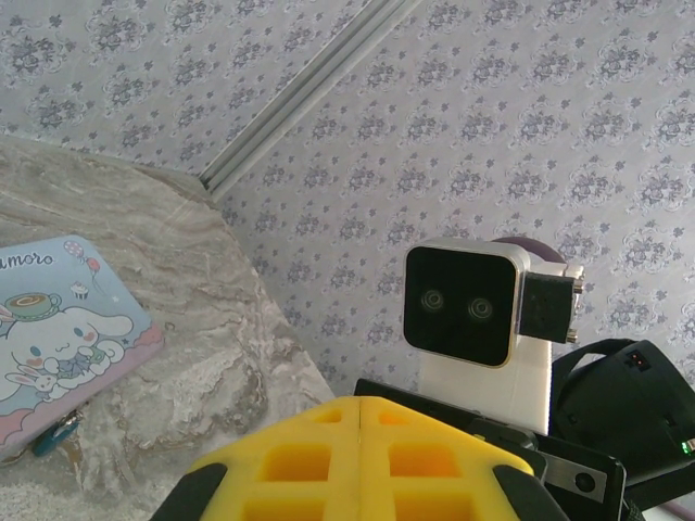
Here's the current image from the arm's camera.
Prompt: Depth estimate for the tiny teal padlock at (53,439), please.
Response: 31.3 cm.

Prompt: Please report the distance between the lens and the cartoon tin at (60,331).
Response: 31.0 cm.

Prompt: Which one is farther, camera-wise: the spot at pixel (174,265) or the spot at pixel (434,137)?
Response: The spot at pixel (434,137).

